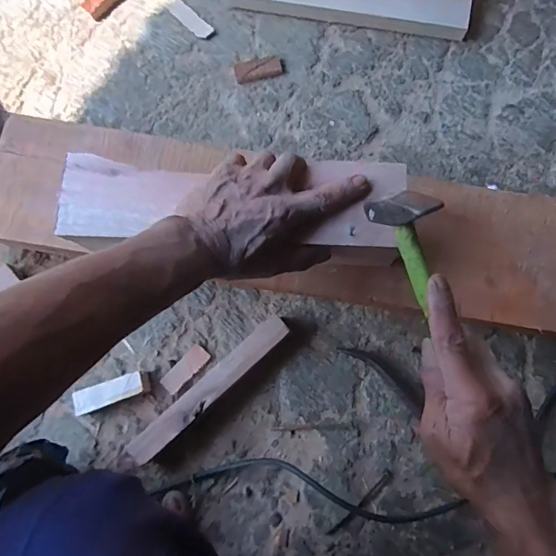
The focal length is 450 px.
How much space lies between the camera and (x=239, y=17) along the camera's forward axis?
0.629 metres

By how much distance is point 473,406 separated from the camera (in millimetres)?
289

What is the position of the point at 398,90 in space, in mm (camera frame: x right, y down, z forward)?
(163, -253, 598)

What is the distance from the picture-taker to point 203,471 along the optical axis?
0.532 meters

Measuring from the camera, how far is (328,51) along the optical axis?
0.615 m

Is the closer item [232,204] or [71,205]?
[232,204]

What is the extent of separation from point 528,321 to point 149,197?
0.408 m

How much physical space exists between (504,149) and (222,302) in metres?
0.416

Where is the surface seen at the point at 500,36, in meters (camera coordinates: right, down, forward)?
(0.307, -0.333, 0.602)

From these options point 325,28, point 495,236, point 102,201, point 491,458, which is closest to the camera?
point 491,458

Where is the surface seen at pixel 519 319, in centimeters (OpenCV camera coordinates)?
(26.0, 4.4, 46.9)

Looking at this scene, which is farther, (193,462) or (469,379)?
(193,462)

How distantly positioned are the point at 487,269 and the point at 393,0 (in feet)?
1.303

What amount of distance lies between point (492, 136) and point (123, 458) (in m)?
0.613

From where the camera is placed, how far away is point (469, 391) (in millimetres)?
291

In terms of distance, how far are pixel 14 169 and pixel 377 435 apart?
1.742 feet

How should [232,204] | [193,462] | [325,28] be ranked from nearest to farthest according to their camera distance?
[232,204] → [193,462] → [325,28]

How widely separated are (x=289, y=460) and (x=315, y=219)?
299 mm

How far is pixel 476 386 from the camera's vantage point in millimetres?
292

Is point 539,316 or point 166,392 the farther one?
point 166,392

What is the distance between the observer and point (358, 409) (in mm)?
529

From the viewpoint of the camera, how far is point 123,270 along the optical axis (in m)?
0.308

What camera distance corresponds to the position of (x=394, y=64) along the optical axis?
60.5 centimetres
